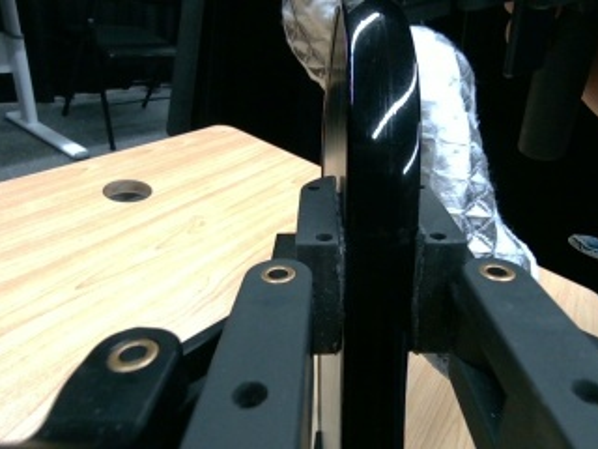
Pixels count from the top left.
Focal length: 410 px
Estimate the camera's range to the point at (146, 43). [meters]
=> 1.837 m
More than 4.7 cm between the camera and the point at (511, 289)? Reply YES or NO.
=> YES
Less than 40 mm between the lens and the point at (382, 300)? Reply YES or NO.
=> NO
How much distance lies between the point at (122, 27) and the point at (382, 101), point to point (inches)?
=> 90.0 in
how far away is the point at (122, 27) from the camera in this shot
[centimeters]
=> 199.5 cm
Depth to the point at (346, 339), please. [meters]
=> 0.084 m
